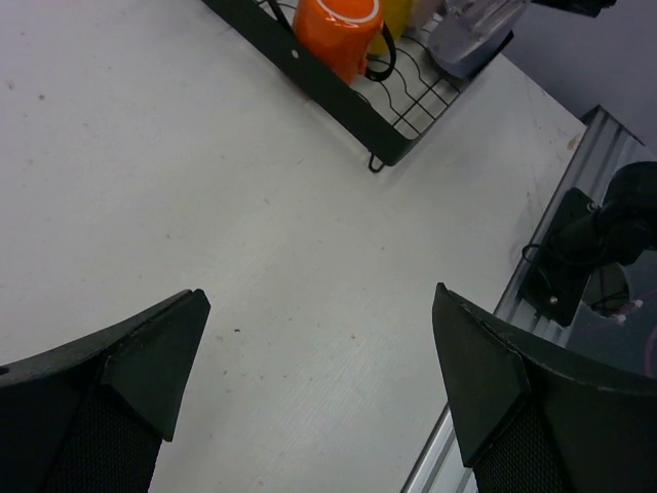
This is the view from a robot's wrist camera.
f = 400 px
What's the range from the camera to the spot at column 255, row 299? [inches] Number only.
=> 14.6
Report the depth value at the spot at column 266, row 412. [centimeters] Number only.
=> 34.2
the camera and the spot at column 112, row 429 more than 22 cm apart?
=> No
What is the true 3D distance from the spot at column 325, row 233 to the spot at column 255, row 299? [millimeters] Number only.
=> 101
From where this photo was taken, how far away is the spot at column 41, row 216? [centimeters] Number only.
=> 33.9
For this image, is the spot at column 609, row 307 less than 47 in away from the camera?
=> Yes
